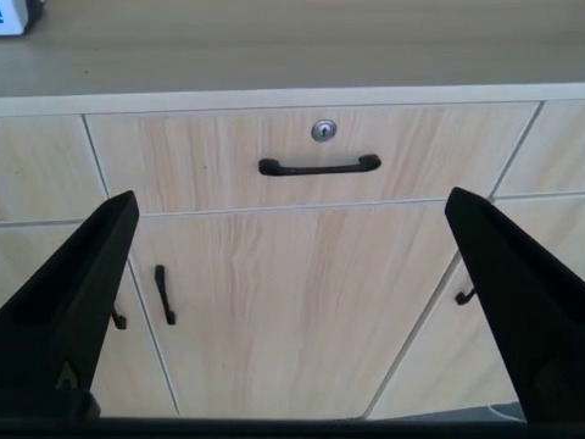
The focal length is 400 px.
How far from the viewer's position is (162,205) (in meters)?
0.438

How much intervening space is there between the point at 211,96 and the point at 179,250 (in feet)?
0.709

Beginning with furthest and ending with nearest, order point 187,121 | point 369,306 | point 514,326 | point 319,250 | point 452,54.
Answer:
1. point 369,306
2. point 319,250
3. point 452,54
4. point 187,121
5. point 514,326

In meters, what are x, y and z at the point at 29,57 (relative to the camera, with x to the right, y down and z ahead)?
(-0.262, -0.162, 0.381)

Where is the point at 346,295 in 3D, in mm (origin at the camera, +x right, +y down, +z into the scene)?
(85, 124, 652)

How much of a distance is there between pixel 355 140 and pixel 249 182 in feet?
0.396

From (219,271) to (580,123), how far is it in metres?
0.464

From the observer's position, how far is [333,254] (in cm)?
56.3

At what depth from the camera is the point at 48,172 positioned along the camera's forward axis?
1.253 ft

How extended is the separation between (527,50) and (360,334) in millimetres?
523

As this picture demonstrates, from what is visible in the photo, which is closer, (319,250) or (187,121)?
(187,121)

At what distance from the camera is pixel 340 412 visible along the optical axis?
1102 millimetres

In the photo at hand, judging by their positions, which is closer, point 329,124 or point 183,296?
point 329,124

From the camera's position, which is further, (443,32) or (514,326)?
(443,32)

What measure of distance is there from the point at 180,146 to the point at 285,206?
0.145 m

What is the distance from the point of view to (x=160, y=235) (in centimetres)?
47.4

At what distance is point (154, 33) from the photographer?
436mm

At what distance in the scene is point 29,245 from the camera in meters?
0.454

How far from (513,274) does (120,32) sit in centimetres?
47.0

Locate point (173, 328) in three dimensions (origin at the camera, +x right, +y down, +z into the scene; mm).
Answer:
(-194, 178, 637)

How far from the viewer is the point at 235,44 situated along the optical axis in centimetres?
43.1

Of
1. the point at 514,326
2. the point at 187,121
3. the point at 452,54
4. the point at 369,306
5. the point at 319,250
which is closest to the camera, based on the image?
the point at 514,326

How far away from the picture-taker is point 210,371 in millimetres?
780
